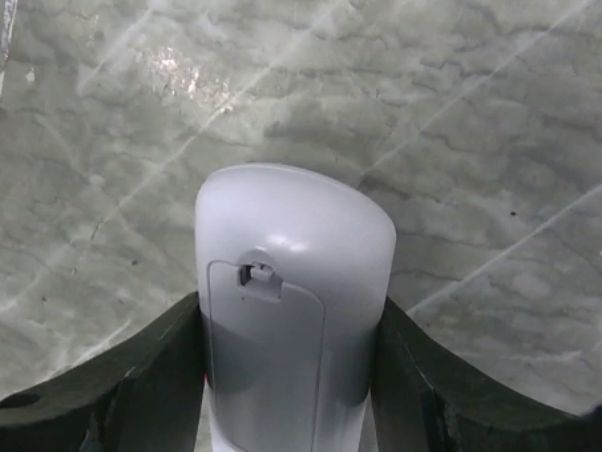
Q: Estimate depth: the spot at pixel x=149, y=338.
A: 10.5 centimeters.
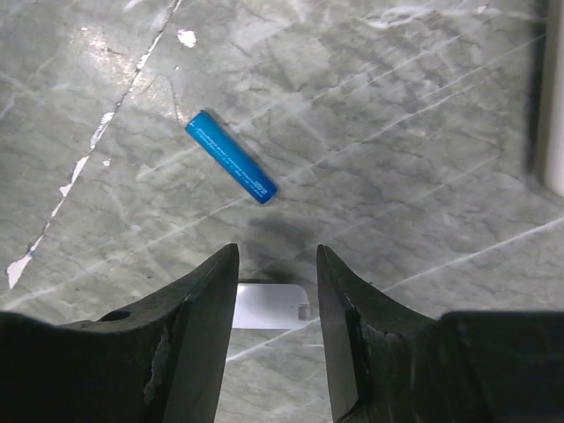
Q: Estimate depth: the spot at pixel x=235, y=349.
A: 18.8 centimeters.
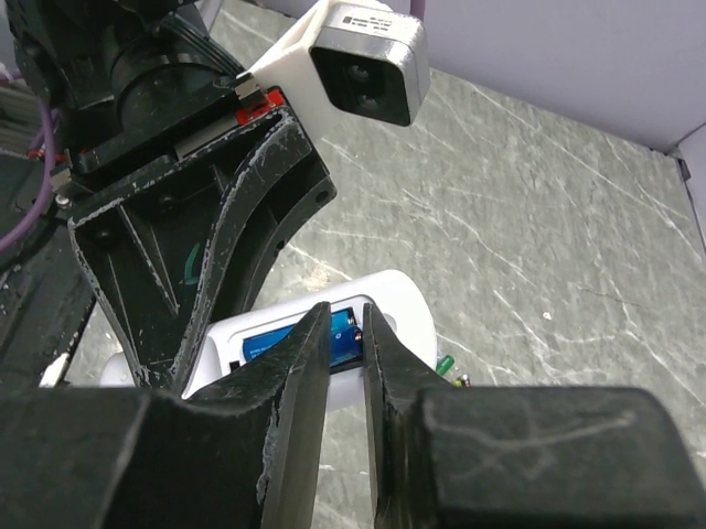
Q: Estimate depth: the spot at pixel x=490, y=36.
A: 58.6 centimeters.
